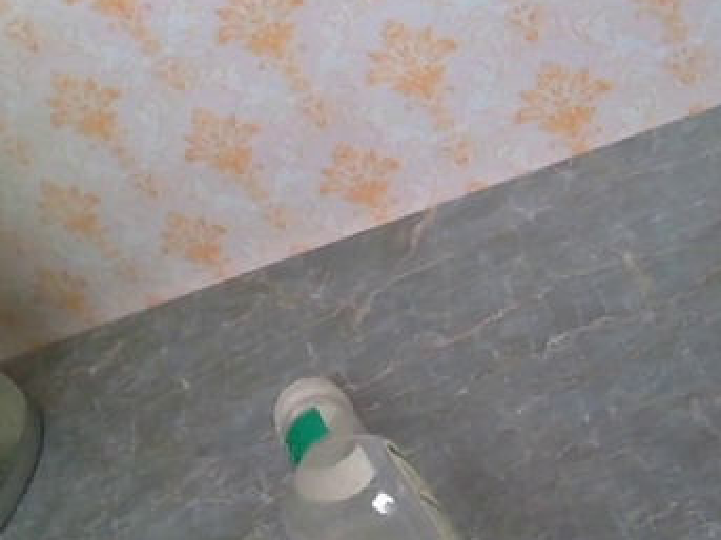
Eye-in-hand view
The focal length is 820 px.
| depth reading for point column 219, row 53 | 517 mm. |
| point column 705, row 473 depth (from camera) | 329 mm. |
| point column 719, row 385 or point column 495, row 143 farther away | Point column 495, row 143. |
